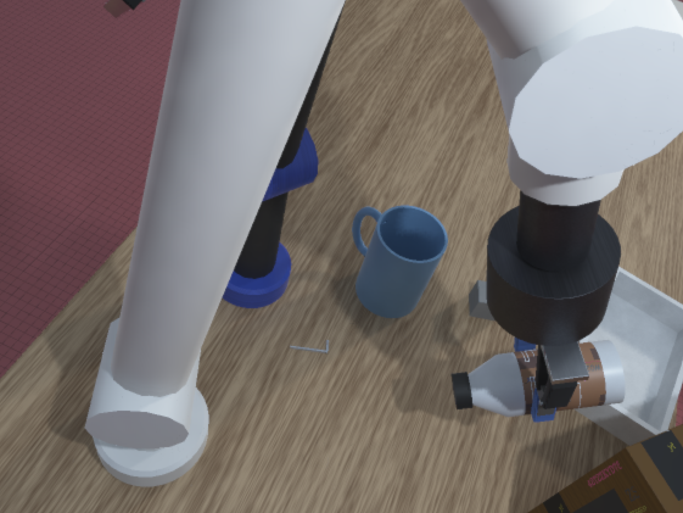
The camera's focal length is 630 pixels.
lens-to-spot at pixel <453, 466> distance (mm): 639
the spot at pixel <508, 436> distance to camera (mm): 670
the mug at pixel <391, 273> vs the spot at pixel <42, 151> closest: mug at pixel <391, 273>
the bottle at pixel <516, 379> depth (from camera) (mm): 498
